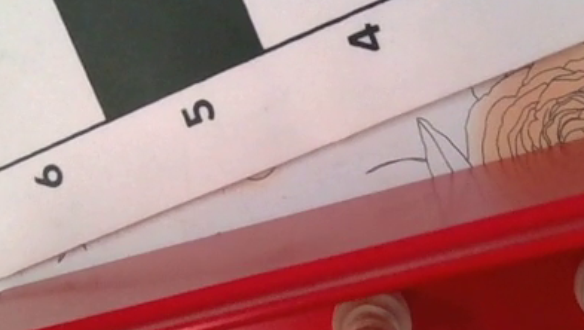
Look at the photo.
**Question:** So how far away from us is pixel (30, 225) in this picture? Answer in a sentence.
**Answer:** From the lens, pixel (30, 225) is about 0.143 metres away.

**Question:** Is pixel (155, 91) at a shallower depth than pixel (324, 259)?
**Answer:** No

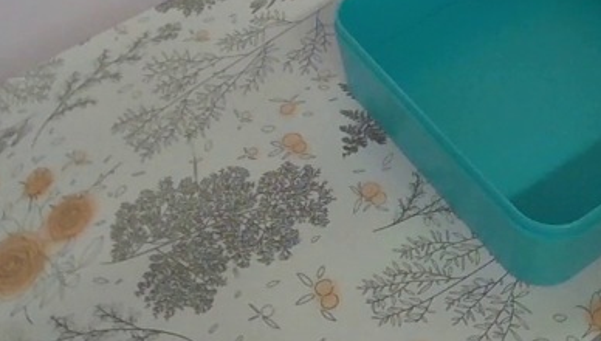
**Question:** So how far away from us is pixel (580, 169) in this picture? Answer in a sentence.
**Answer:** From the lens, pixel (580, 169) is about 0.352 metres away.

